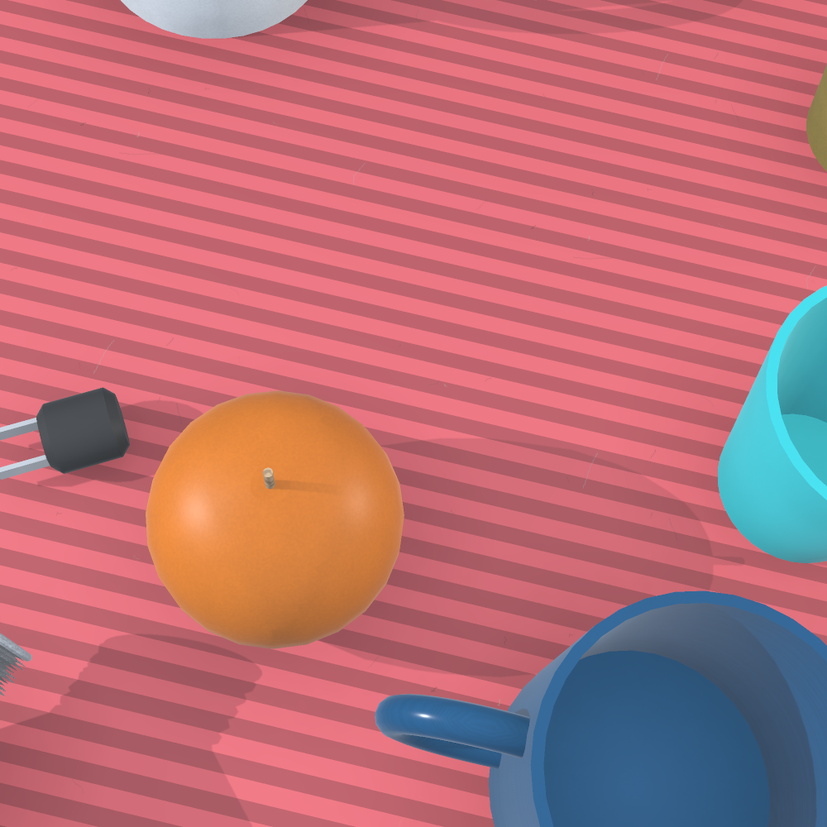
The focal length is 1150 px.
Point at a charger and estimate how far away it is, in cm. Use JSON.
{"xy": [73, 433], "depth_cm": 34.8}
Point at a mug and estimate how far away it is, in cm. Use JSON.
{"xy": [651, 723], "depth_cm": 34.3}
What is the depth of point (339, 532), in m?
0.299
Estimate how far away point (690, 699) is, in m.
0.346
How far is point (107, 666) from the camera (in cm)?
34.3
